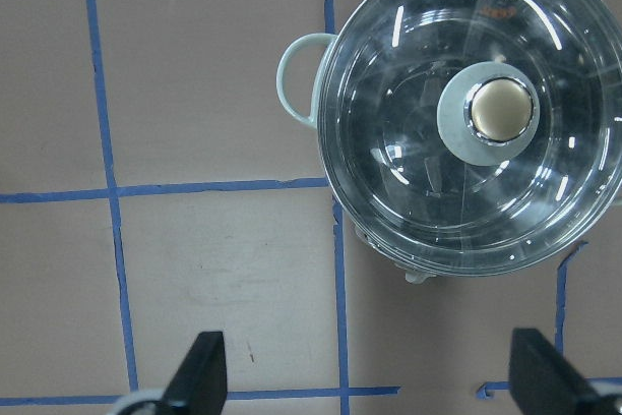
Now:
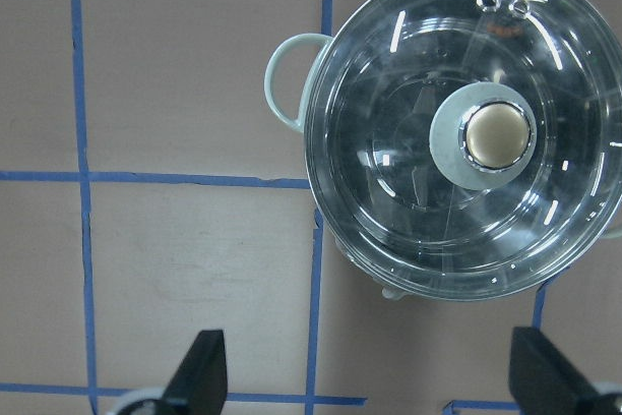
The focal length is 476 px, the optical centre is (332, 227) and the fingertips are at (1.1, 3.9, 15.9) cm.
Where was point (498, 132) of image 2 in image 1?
[502, 107]
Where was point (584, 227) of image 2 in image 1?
[596, 196]
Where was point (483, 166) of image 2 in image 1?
[490, 140]
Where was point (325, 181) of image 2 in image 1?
[341, 172]
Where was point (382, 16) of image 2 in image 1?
[383, 11]
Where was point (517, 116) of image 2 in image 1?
[519, 90]
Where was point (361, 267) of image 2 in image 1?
[382, 252]
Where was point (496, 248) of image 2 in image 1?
[512, 225]
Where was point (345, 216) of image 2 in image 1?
[362, 203]
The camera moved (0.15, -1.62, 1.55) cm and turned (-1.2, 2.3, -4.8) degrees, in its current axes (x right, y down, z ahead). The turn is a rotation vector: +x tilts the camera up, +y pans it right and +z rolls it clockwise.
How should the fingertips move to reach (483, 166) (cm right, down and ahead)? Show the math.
Same point in image 1: (490, 140)
Lens distortion: small
With the camera's turn undone = (490, 140) rotated by (1.2, -2.3, 4.8) degrees = (477, 143)
Parallax in y = 143 − 166 = -23 px
Pixels from centre = 143 − 227 = -84 px
Depth = (focal length × move down − pixels from centre × move ahead) ÷ parallax = (476 × (-1.62) − (-84) × 1.55) ÷ (-23) = (-771.12 − (-130.2)) ÷ (-23) = -640.92 ÷ (-23) = 27.9 cm
Right of the camera = (x − centre x) × depth ÷ focal length = (483 − 332) × 27.9 ÷ 476 = 8.9 cm
Down from the camera = (y − centre y) × depth ÷ focal length = (166 − 227) × 27.9 ÷ 476 = -3.6 cm
Offset = (right, down, depth) − fingertips = (8.9, -3.6, 27.9) − (1.1, 3.9, 15.9) = (7.8, -7.5, 12.0) cm
Between the fingers? no
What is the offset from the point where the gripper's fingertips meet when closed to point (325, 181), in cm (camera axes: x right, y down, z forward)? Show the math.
Same point in image 1: (341, 172)
Lens distortion: small
With the camera's turn undone = (341, 172) rotated by (1.2, -2.3, 4.8) degrees = (327, 162)
Parallax in y = 162 − 181 = -19 px
Pixels from centre = 162 − 227 = -65 px
Depth = (focal length × move down − pixels from centre × move ahead) ÷ parallax = (476 × (-1.62) − (-65) × 1.55) ÷ (-19) = (-771.12 − (-100.75)) ÷ (-19) = -670.37 ÷ (-19) = 35.3 cm
Right of the camera = (x − centre x) × depth ÷ focal length = (325 − 332) × 35.3 ÷ 476 = -0.5 cm
Down from the camera = (y − centre y) × depth ÷ focal length = (181 − 227) × 35.3 ÷ 476 = -3.4 cm
Offset = (right, down, depth) − fingertips = (-0.5, -3.4, 35.3) − (1.1, 3.9, 15.9) = (-1.6, -7.3, 19.4) cm
Between the fingers? no
